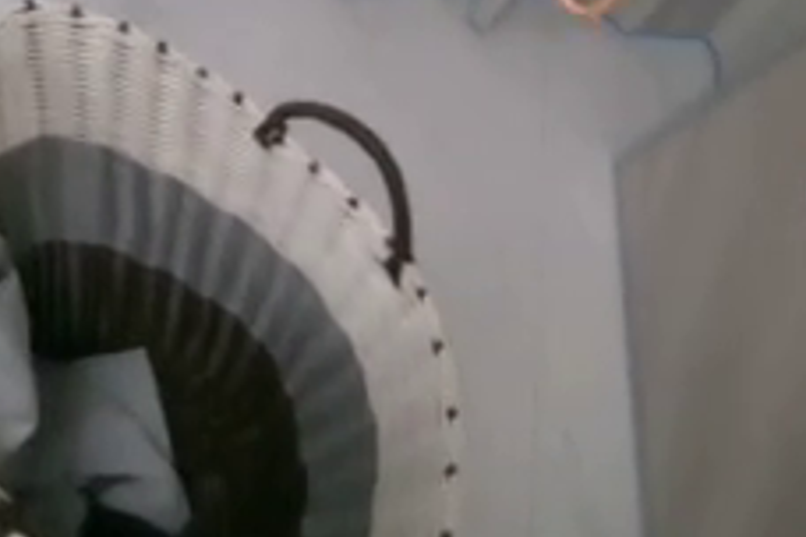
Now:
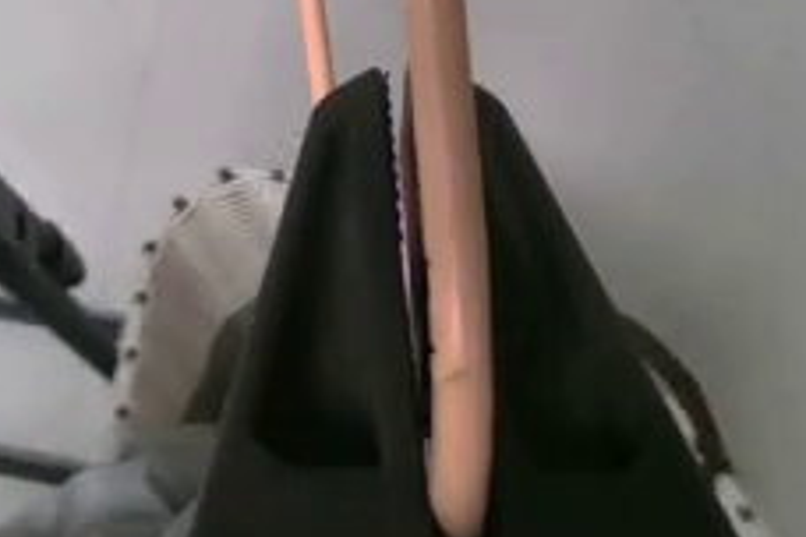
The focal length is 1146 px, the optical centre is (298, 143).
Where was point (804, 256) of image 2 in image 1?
[440, 250]
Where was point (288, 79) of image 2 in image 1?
hidden
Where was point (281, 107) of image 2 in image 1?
hidden
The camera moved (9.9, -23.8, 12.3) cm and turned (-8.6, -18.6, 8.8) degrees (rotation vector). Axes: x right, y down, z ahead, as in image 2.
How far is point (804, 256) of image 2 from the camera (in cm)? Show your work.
Same point in image 1: (440, 250)
Lens distortion: small
Without the rotation = (440, 250) rotated by (8.6, 18.6, -8.8) degrees = (850, 23)
Shift in y = 23 - 256 = -233 px
Pixels from centre = 23 - 143 = -120 px
Depth = (focal length × move down - pixels from centre × move ahead) / shift = (1146 × (-23.8) - (-120) × 12.3) / (-233) = (-27274.8 - (-1476)) / (-233) = -25798.8 / (-233) = 110.7 cm
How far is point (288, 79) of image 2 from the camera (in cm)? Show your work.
Same point in image 1: hidden, so can't triangulate
Estimated depth ≈ 120.5 cm
